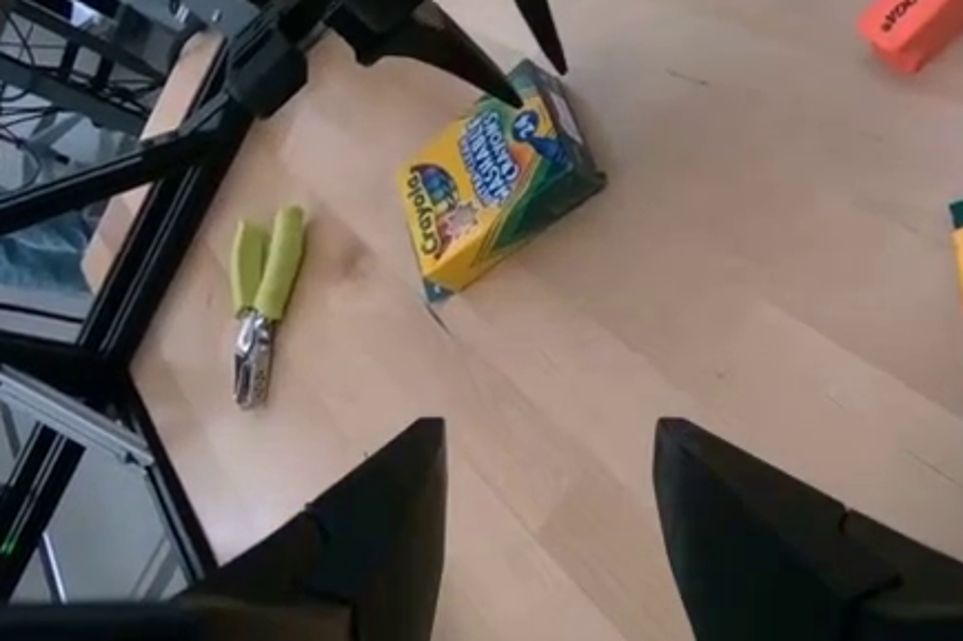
(1) Moving forward 55 cm along where it's aimed, does the hand stay short of the yellow-and-green cardboard crayon box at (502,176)?
Solution: No
(2) How do I reposition the tool tip sideways and up or down so it's aimed at the yellow-and-green cardboard crayon box? Answer in cm.
Solution: 0.6 cm to the left / 0.2 cm up
